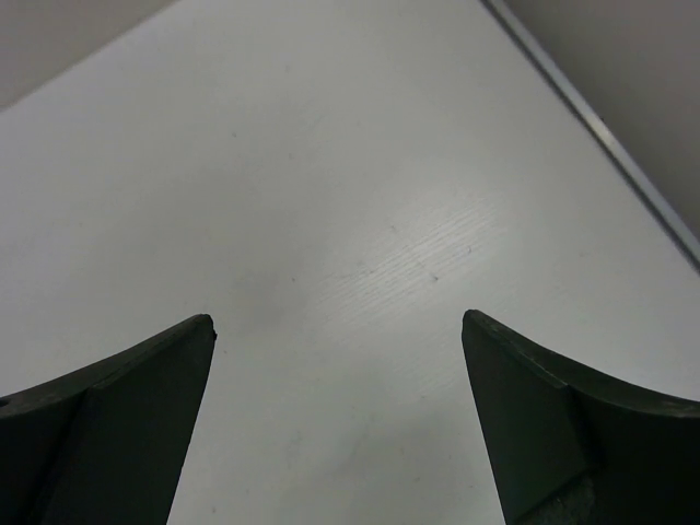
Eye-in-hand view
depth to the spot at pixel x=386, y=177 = 0.38 m
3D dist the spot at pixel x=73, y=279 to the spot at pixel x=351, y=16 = 0.36 m
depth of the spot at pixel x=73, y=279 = 0.40 m
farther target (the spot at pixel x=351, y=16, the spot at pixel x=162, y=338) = the spot at pixel x=351, y=16
